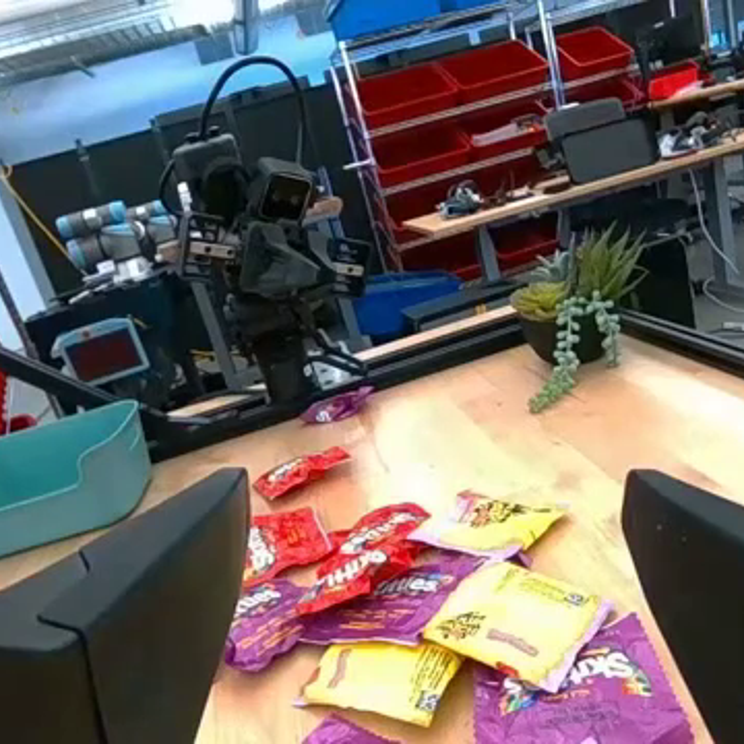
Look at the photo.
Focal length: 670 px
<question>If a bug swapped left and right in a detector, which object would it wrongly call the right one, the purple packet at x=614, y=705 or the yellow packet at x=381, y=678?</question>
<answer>the yellow packet</answer>
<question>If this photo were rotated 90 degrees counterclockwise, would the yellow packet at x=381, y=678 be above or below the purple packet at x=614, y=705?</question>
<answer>below</answer>
